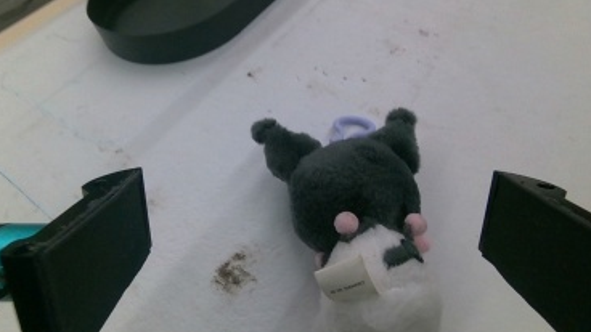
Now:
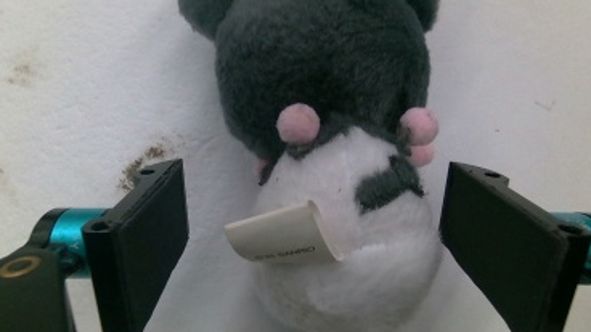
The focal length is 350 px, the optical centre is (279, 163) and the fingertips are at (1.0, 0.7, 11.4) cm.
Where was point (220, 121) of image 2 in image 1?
[286, 232]
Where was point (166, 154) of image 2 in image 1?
[246, 258]
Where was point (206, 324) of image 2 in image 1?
out of view
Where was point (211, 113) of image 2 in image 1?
[278, 229]
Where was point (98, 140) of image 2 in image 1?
[199, 249]
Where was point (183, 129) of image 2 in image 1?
[259, 240]
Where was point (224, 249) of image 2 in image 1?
[290, 326]
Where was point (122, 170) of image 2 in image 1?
[215, 270]
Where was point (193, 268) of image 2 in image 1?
out of view
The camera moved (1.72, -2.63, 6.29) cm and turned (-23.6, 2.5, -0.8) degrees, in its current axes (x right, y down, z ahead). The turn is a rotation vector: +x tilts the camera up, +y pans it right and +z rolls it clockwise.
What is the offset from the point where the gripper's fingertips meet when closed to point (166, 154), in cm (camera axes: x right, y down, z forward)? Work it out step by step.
In image 1: (246, 258)
Lens distortion: small
Without the rotation = (246, 258) rotated by (23.6, -2.5, 0.8) degrees = (231, 111)
Shift in x = 231 - 166 = 65 px
Pixels from centre = 231 - 279 = -48 px
Depth = (focal length · move right - pixels from centre · move ahead) / shift = (350 · 1.72 - (-48) · 6.29) / 65 = (602 - (-301.92)) / 65 = 903.92 / 65 = 13.9 cm
Right of the camera = (x - centre x) · depth / focal length = (166 - 279) · 13.9 / 350 = -4.5 cm
Down from the camera = (y - centre y) · depth / focal length = (154 - 163) · 13.9 / 350 = -0.4 cm
From the fingertips = (right, down, depth) - fingertips = (-4.5, -0.4, 13.9) - (1.0, 0.7, 11.4) = (-5.5, -1.1, 2.5) cm
Is that point where the fingertips would close? no
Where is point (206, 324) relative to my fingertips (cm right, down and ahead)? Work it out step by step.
In image 1: out of view, so can't triangulate
Depth by eye ≈ 12.5 cm
Right of the camera = (x - centre x) · depth / focal length = (206 - 279) · 12.5 / 350 = -2.6 cm
Down from the camera = (y - centre y) · depth / focal length = (324 - 163) · 12.5 / 350 = 5.8 cm
From the fingertips = (right, down, depth) - fingertips = (-2.6, 5.8, 12.5) - (1.0, 0.7, 11.4) = (-3.6, 5.1, 1.1) cm
Is that point where the fingertips would close? no
